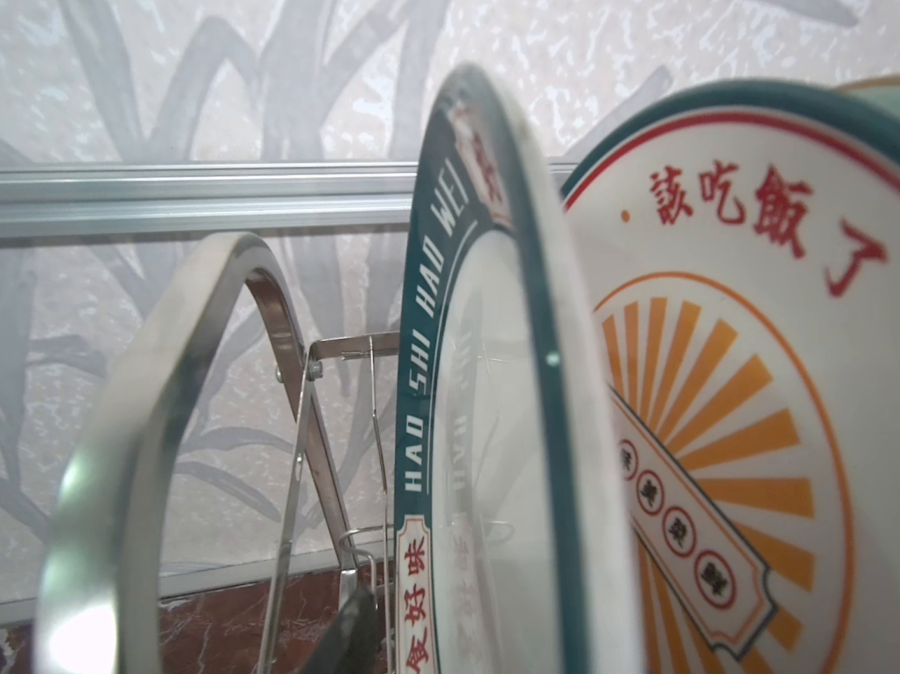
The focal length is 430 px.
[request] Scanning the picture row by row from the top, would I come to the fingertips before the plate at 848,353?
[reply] no
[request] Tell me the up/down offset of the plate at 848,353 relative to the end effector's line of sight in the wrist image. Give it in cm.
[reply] up: 5.5
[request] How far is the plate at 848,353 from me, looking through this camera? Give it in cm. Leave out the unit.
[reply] 7.6
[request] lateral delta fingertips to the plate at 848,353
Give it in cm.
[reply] right: 6.7
